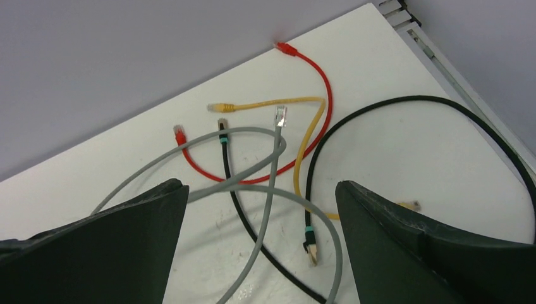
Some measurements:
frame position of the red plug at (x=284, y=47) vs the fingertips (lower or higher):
higher
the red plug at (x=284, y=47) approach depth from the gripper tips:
327mm
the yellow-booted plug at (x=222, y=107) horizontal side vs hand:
left
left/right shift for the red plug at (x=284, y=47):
right by 33mm
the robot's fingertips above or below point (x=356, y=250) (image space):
above
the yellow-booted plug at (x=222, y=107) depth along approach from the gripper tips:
245mm
